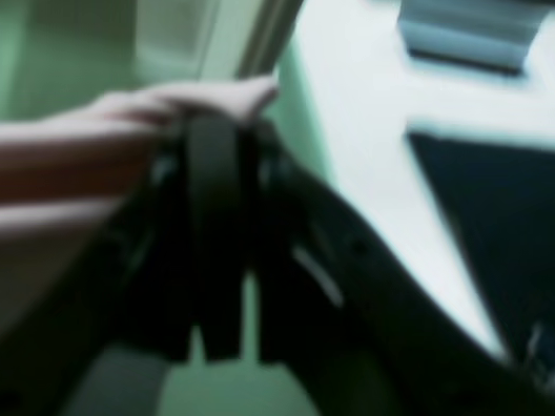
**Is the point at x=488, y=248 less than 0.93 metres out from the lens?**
Yes.

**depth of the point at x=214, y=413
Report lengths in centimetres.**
36 centimetres or so.

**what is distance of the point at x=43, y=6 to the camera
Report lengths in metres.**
0.51 metres from the camera.

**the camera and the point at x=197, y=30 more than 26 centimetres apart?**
Yes.

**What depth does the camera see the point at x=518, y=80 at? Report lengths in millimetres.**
Looks like 787 millimetres.

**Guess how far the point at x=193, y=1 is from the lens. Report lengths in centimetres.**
Roughly 58 centimetres.

